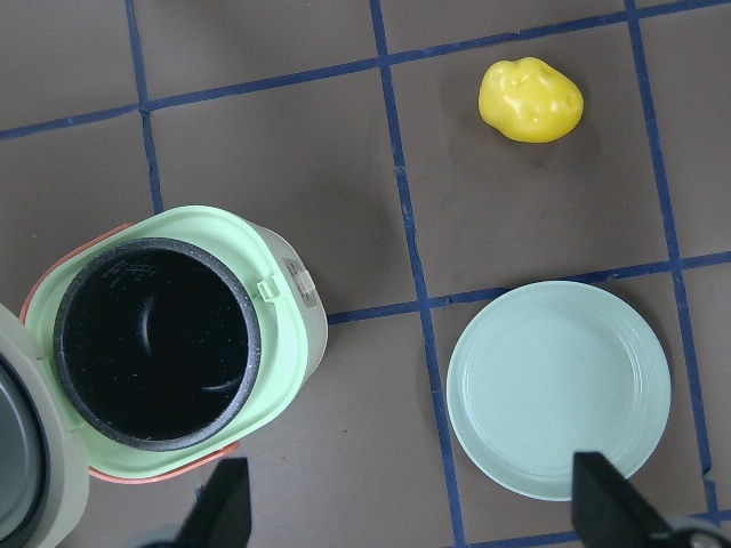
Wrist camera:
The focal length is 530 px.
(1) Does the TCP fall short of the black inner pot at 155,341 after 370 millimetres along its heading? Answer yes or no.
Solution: No.
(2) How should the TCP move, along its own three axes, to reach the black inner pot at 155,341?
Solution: The fingertips will meet the black inner pot at 155,341 after a gripper-frame move of 19.7 centimetres left, 2.8 centimetres down and 29.6 centimetres forward.
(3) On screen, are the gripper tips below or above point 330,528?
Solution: The gripper tips appear above point 330,528 in the 2D image.
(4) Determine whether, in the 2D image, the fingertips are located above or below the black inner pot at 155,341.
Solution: The fingertips appear below the black inner pot at 155,341 in the 2D image.
